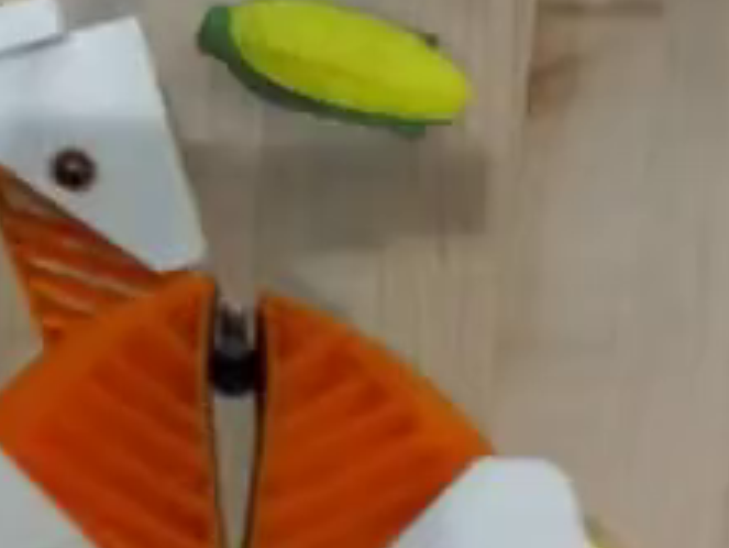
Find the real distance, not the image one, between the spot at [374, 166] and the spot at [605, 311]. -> 10.0cm.
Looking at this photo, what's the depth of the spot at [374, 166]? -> 43.5cm.
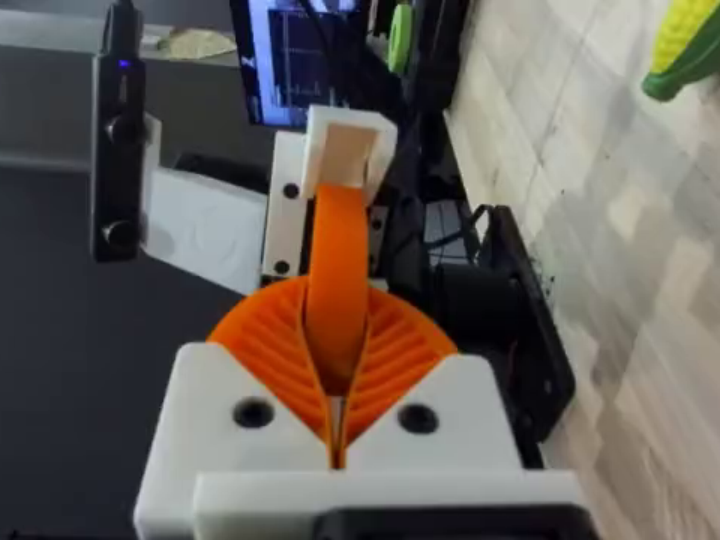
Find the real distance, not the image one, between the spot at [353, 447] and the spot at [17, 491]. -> 211.3cm.
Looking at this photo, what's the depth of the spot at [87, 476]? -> 182.7cm.
